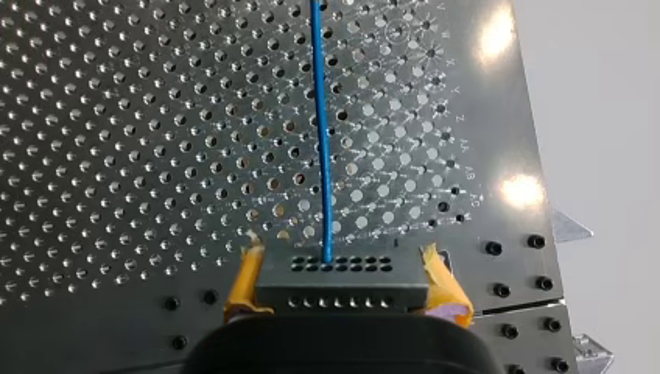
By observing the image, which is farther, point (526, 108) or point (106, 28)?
point (106, 28)

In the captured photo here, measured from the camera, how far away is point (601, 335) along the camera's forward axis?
35.2cm

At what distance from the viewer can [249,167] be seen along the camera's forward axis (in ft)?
1.15

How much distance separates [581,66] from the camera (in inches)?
13.42

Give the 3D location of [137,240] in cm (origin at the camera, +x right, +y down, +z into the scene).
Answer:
(-14.8, 3.1, 35.9)

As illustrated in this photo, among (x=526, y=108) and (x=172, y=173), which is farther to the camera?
(x=172, y=173)

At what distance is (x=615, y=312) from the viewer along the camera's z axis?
0.35m

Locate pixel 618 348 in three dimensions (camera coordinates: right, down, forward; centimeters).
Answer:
(21.4, 11.1, 35.1)

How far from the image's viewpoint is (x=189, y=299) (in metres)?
0.36

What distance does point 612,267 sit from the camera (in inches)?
13.74

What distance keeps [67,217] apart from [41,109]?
0.281ft

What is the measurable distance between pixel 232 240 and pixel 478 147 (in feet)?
0.63

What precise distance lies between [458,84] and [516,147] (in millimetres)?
60

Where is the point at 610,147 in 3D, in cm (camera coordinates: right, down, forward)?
(20.4, -3.9, 34.5)

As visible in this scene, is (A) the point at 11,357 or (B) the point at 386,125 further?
(A) the point at 11,357

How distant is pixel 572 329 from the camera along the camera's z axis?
354mm

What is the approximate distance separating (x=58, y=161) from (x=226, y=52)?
15.5 cm

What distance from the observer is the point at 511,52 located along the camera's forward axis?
332mm

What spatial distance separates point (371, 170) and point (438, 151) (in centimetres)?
5.0

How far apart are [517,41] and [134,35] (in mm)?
280

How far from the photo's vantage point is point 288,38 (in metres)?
0.34
